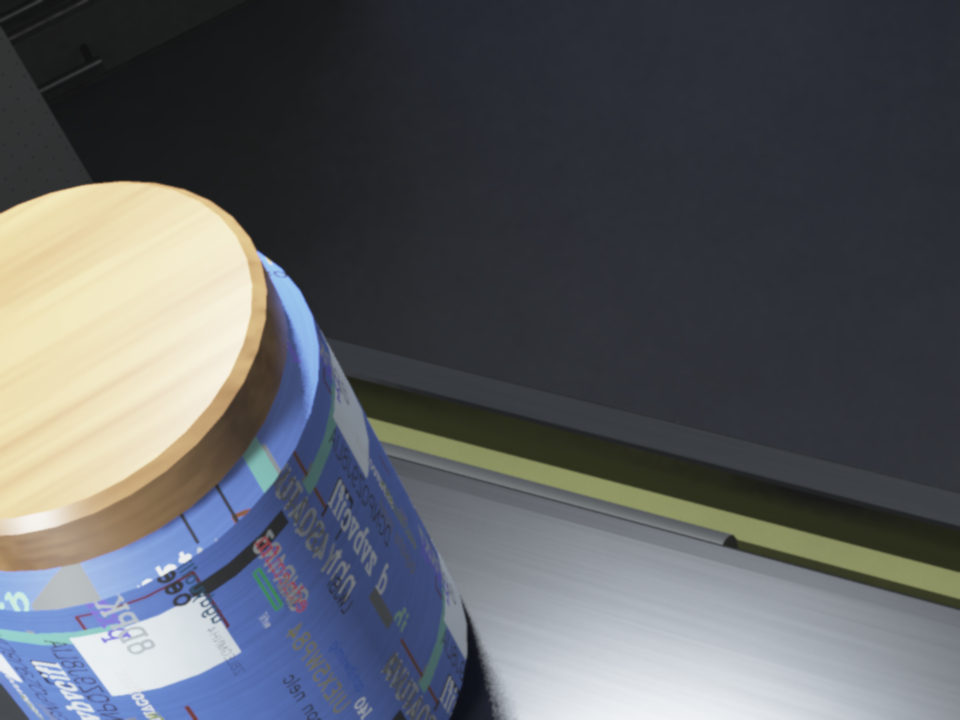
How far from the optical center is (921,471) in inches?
78.10

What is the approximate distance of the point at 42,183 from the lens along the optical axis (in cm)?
131.3

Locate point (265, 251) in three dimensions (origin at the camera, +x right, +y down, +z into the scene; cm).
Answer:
(-18.9, -9.5, 233.4)

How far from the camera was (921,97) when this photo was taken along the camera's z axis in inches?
87.45

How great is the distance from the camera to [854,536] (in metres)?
0.747

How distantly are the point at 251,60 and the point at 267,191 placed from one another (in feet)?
0.586

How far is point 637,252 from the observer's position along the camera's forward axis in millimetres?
2205

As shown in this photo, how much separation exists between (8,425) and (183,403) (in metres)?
0.033

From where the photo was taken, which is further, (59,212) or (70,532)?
(59,212)

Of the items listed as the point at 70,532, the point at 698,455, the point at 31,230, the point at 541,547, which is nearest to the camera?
the point at 70,532

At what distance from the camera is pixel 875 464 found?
78.74 inches

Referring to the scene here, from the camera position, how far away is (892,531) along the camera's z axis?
734 millimetres

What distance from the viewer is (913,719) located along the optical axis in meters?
0.513

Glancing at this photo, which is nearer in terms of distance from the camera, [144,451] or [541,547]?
[144,451]

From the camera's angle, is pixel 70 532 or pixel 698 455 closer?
pixel 70 532

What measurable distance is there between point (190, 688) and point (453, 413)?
327mm

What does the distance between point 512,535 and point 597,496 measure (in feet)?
0.724

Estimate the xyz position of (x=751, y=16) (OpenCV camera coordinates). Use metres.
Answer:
(0.240, -0.303, 2.341)

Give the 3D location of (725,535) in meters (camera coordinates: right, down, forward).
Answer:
(0.059, 0.042, 0.638)

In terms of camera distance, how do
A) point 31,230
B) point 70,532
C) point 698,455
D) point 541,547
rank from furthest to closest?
point 698,455
point 541,547
point 31,230
point 70,532

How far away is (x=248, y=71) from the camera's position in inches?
98.09

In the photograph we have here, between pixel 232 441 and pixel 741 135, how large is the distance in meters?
1.827

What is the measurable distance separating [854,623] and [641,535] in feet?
0.203
